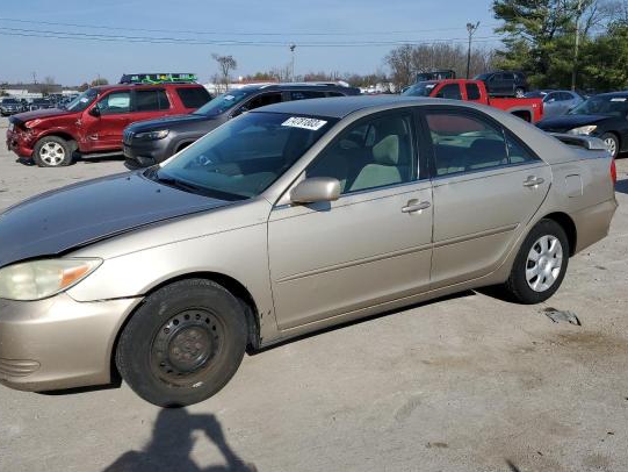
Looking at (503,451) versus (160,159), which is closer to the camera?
(503,451)

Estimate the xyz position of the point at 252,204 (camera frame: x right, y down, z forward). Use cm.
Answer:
(-34, -18, 344)

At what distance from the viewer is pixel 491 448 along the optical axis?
119 inches

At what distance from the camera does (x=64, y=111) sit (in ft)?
46.4

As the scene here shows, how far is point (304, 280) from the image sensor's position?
11.8 feet

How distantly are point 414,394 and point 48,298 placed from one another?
6.69 ft

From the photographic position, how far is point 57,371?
2992 mm

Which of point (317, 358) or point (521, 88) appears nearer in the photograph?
point (317, 358)

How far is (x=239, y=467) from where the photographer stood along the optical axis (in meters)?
2.85

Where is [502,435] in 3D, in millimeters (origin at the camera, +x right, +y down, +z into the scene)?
(952, 1009, 3135)

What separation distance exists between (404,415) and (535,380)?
94 cm

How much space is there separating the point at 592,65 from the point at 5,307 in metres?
44.3

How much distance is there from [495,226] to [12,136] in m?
12.6

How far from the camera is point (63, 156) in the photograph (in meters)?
13.7

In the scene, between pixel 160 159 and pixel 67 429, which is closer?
pixel 67 429

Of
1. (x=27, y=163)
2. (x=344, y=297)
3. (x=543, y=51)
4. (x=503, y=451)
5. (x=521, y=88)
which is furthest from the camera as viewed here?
(x=543, y=51)

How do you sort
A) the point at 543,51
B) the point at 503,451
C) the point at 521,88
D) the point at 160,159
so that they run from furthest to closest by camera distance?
the point at 543,51 > the point at 521,88 > the point at 160,159 > the point at 503,451

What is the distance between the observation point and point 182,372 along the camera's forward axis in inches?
130

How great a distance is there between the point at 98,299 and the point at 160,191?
1.06 meters

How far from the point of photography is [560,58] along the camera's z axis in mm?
43886

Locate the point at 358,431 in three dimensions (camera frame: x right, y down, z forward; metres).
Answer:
(0.23, 1.00, 3.15)

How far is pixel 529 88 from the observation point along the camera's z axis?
41.1 meters

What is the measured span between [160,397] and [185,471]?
1.72 ft
